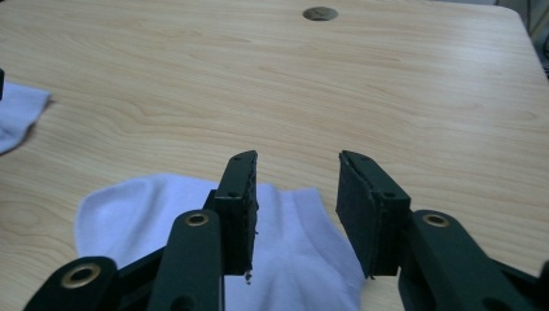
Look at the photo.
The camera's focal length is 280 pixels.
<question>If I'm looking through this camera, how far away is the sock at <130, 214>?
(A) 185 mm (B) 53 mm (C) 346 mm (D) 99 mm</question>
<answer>A</answer>
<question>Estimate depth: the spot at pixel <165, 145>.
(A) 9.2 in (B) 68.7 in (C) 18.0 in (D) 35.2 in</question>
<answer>A</answer>
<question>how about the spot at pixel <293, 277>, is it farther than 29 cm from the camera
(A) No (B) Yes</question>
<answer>A</answer>
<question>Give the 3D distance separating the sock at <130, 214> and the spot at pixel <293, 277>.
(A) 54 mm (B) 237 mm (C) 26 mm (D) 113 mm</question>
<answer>D</answer>
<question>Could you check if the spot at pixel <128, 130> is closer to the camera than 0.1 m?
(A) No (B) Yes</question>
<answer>A</answer>
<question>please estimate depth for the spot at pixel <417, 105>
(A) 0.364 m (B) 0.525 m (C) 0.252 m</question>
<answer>C</answer>
